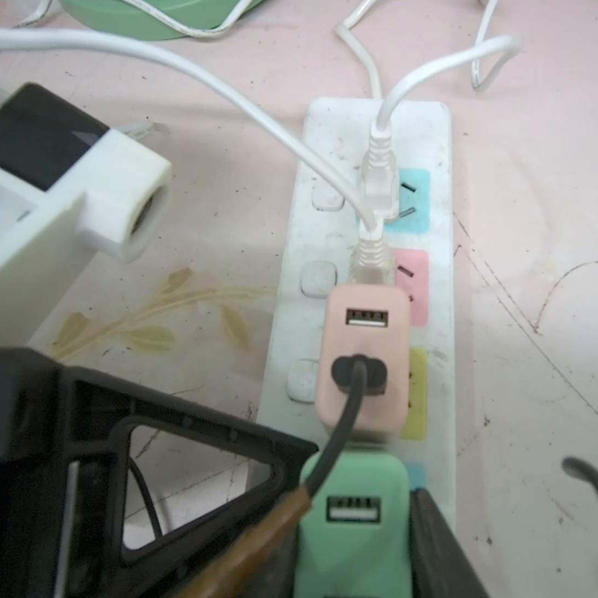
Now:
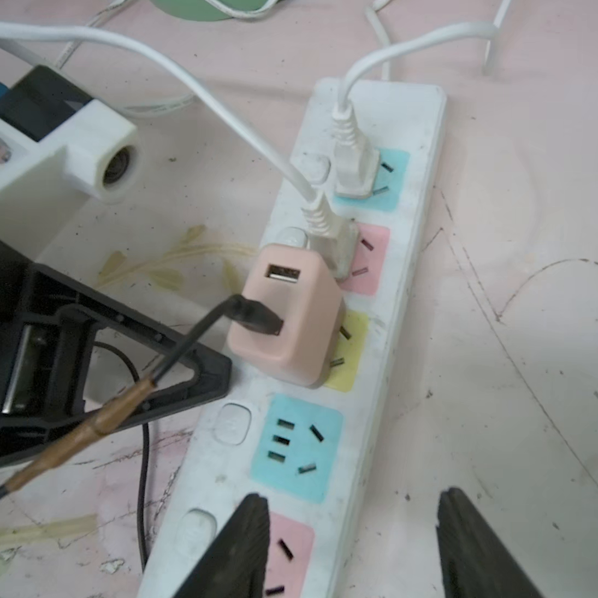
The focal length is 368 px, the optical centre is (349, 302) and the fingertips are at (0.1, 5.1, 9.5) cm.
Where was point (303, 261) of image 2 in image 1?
[389, 300]
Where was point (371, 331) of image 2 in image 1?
[432, 366]
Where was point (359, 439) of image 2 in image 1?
[447, 490]
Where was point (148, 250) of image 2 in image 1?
[119, 307]
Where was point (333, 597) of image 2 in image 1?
out of view
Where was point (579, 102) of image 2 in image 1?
[560, 115]
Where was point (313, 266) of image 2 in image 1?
[402, 304]
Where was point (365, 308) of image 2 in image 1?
[420, 341]
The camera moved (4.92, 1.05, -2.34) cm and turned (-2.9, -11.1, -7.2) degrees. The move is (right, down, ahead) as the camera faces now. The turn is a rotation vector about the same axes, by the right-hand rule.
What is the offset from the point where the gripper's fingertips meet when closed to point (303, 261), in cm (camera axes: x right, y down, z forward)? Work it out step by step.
Same point in image 1: (389, 300)
Lens distortion: small
Corrected for the turn = (389, 300) rotated by (2.9, 11.1, 7.2) degrees = (465, 291)
Disparity in x = 465 - 303 = 162 px
Pixels from centre = 465 - 349 = 116 px
Depth = (focal length · move right - pixels from centre · move ahead) / disparity = (368 · 4.92 - 116 · (-2.34)) / 162 = (1810.56 - (-271.44)) / 162 = 2082 / 162 = 12.9 cm
Right of the camera = (x - centre x) · depth / focal length = (303 - 349) · 12.9 / 368 = -1.6 cm
Down from the camera = (y - centre y) · depth / focal length = (261 - 302) · 12.9 / 368 = -1.4 cm
From the fingertips = (right, down, depth) - fingertips = (-1.6, -1.4, 12.9) - (0.1, 5.1, 9.5) = (-1.7, -6.5, 3.4) cm
Between the fingers? no
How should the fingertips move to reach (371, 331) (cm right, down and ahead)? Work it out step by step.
Same point in image 1: (432, 366)
Lens distortion: small
Corrected for the turn = (432, 366) rotated by (2.9, 11.1, 7.2) degrees = (502, 365)
Disparity in x = 502 - 371 = 131 px
Pixels from centre = 502 - 349 = 153 px
Depth = (focal length · move right - pixels from centre · move ahead) / disparity = (368 · 4.92 - 153 · (-2.34)) / 131 = (1810.56 - (-358.02)) / 131 = 2168.58 / 131 = 16.6 cm
Right of the camera = (x - centre x) · depth / focal length = (371 - 349) · 16.6 / 368 = 1.0 cm
Down from the camera = (y - centre y) · depth / focal length = (331 - 302) · 16.6 / 368 = 1.3 cm
From the fingertips = (right, down, depth) - fingertips = (1.0, 1.3, 16.6) - (0.1, 5.1, 9.5) = (0.9, -3.8, 7.1) cm
Between the fingers? no
